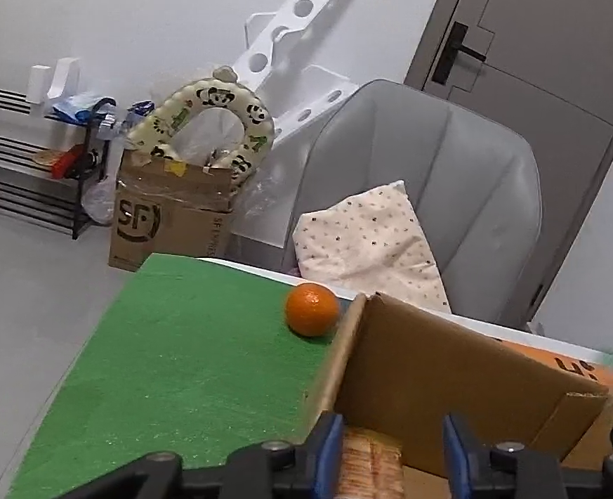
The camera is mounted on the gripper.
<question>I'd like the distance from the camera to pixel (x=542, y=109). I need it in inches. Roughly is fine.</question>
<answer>70in</answer>
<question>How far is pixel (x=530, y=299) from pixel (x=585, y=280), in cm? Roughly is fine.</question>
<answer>33cm</answer>
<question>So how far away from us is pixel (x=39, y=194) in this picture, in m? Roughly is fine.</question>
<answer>1.88m</answer>
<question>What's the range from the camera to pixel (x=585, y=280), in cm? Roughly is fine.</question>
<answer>178cm</answer>
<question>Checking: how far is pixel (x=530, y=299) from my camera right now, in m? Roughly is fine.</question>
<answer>2.07m</answer>
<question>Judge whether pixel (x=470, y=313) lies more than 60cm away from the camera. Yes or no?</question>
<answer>yes</answer>
